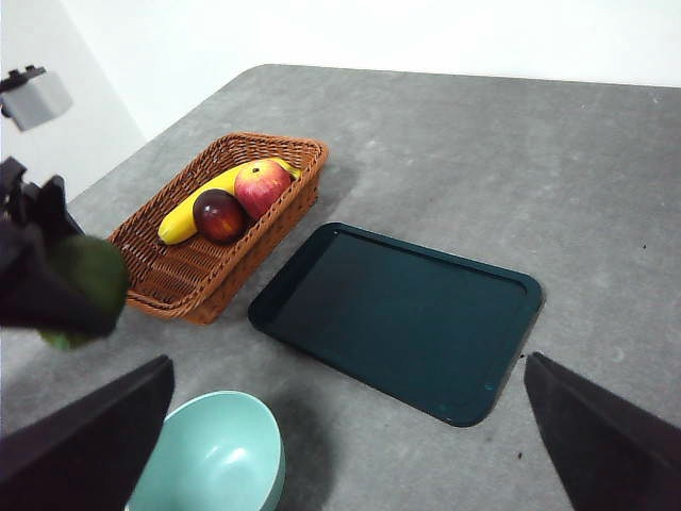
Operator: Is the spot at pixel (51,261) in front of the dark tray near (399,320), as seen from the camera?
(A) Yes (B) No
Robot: (A) Yes
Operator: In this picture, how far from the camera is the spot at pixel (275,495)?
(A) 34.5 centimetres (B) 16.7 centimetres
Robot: (A) 34.5 centimetres
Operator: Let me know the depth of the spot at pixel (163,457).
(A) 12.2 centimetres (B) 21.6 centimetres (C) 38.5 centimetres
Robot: (C) 38.5 centimetres
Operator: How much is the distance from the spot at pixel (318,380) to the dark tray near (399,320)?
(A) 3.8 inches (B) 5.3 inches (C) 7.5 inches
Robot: (A) 3.8 inches
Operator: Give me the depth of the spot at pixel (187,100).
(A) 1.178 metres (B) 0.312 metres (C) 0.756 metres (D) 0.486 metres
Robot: (A) 1.178 metres
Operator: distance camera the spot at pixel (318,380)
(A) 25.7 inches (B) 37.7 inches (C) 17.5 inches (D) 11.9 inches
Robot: (C) 17.5 inches
